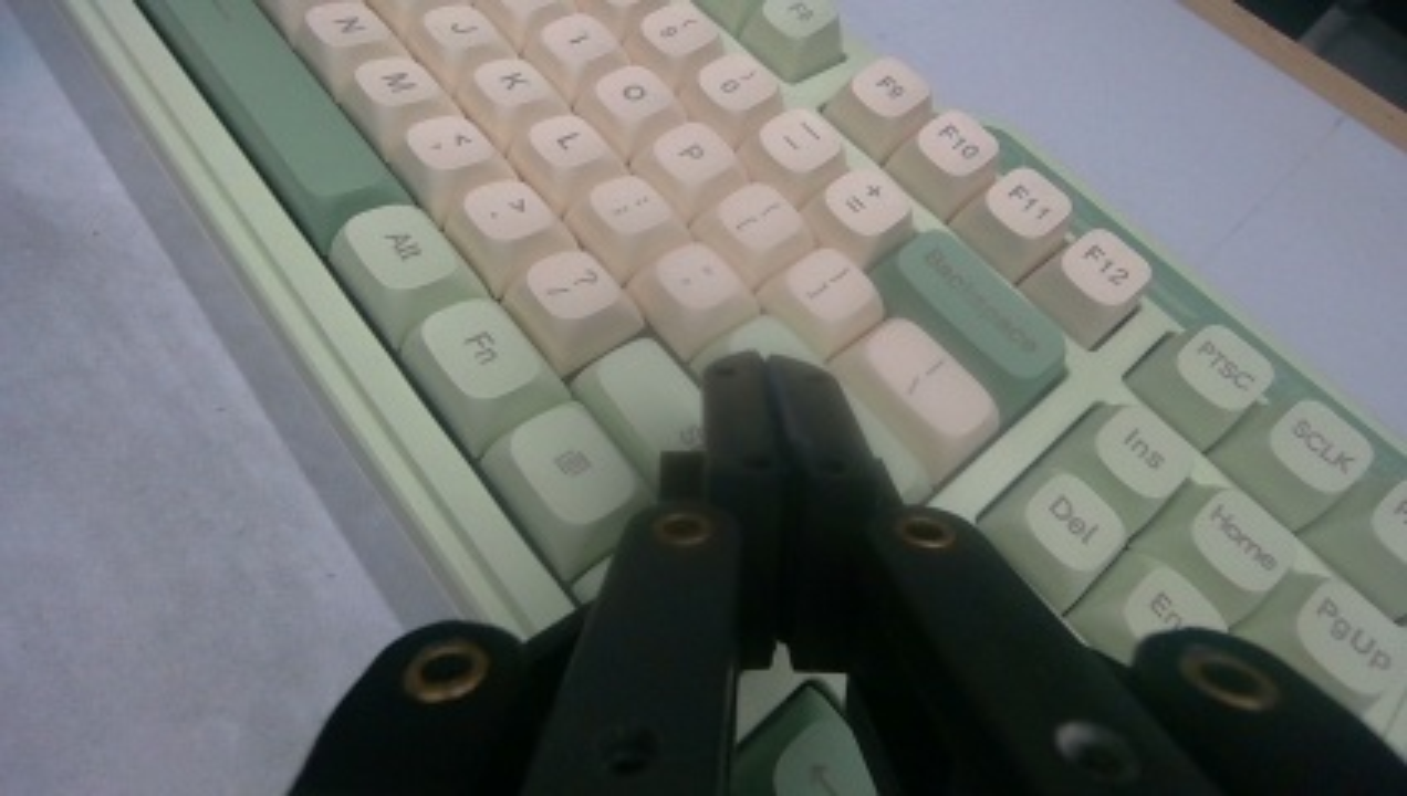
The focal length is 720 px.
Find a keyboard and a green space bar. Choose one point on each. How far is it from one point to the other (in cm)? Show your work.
Keyboard: pixel (545, 200), depth ~ 13.1 cm
Green space bar: pixel (330, 177), depth ~ 12.1 cm
Gap across the image ~ 3.4 cm
Depth gap = 13.1 - 12.1 = 1.0 cm
Total distance = sqrt(gap across the image**2 + depth gap**2) = sqrt(3.4**2 + 1.0**2) = 3.5 cm
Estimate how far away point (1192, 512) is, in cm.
11.5
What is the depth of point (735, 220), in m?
0.131
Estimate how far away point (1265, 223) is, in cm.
22.4
